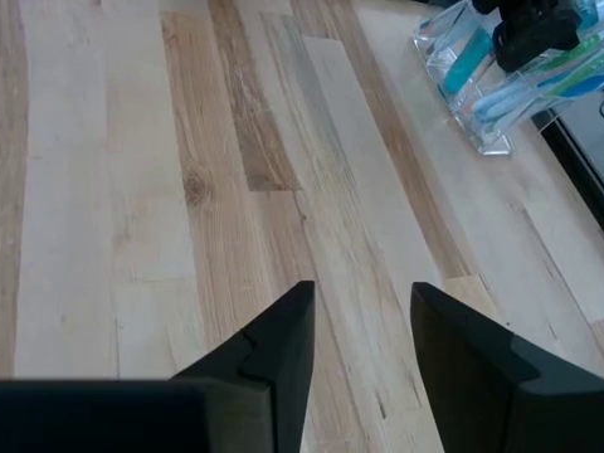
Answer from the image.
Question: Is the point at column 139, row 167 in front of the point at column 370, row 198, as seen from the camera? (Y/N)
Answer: Y

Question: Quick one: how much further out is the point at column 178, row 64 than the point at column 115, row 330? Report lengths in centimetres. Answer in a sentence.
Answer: That's about 11.2 cm.

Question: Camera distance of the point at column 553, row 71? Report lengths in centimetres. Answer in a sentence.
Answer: The camera is 34.5 cm from the point at column 553, row 71.

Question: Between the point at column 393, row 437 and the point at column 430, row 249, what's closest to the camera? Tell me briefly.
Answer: the point at column 393, row 437

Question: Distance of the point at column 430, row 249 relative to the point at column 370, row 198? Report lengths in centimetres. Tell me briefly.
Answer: Somewhere around 6.2 cm.

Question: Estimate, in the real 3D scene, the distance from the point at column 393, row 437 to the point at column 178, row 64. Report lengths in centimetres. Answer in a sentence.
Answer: The distance is about 30.9 cm.

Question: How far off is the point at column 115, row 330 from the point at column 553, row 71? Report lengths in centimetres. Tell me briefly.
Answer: Looks like 39.2 cm.

